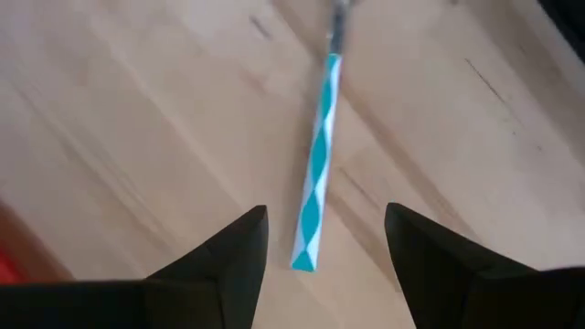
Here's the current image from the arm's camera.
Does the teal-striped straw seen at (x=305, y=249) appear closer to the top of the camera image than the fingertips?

no

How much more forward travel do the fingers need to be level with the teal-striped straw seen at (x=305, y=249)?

1.7 inches

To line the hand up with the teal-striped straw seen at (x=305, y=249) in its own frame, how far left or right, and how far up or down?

0.3 inches to the left, then 1.9 inches down

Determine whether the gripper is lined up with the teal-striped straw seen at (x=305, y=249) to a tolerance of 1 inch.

no

